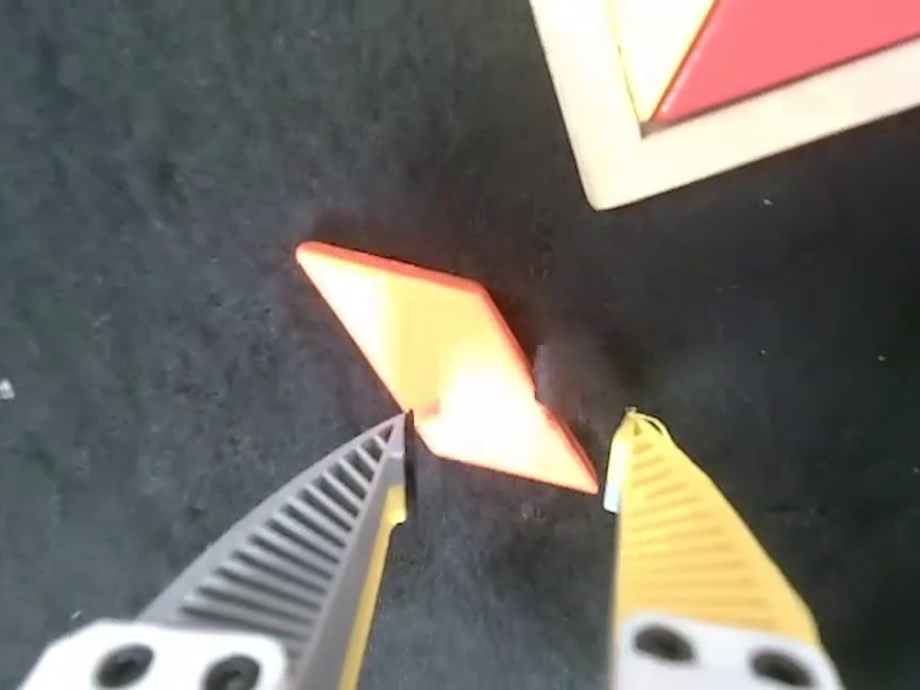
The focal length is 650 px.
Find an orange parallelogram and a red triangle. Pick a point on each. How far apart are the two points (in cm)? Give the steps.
Orange parallelogram: pixel (429, 329), depth ≈ 12.4 cm
Red triangle: pixel (755, 43), depth ≈ 10.7 cm
Gap across the image ≈ 7.1 cm
Depth gap = 12.4 - 10.7 = 1.7 cm
Straight-line distance = √(gap across the image² + depth gap²) = √(7.1² + 1.7²) = 7.3 cm
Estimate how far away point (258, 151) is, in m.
0.119
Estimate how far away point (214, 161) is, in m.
0.120
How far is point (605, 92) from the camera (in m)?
0.110
